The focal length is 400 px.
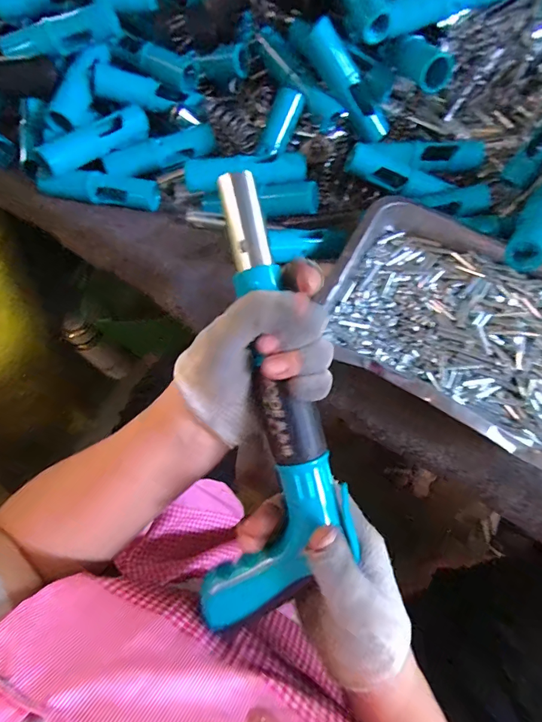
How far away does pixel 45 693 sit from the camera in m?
0.182

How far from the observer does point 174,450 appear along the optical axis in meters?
0.264

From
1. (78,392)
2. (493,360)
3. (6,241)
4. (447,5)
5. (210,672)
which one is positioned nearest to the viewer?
(210,672)

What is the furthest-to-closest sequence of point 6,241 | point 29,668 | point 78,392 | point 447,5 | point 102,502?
1. point 78,392
2. point 6,241
3. point 447,5
4. point 102,502
5. point 29,668

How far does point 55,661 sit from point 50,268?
609 mm

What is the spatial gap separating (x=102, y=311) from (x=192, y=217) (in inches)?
19.15

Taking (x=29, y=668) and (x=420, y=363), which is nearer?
(x=29, y=668)

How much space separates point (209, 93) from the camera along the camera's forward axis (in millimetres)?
421

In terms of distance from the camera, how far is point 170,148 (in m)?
0.437

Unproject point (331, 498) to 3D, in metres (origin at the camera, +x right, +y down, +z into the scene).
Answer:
(0.036, 0.083, 0.239)

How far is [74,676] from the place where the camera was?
0.193 m

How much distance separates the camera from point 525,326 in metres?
0.337

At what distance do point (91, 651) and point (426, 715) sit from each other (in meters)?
0.195

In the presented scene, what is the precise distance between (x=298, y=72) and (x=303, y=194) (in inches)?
5.53

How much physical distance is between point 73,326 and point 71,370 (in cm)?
11.0

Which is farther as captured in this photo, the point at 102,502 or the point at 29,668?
the point at 102,502

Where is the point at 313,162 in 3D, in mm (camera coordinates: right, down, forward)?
(45, -212, 425)

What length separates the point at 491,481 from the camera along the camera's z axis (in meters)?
0.337

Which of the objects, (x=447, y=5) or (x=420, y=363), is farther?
(x=447, y=5)

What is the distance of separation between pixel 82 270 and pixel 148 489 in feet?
1.844

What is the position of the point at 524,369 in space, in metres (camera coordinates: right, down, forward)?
(0.207, 0.007, 0.325)

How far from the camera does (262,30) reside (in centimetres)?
41.2

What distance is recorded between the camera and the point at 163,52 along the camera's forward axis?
0.418 m
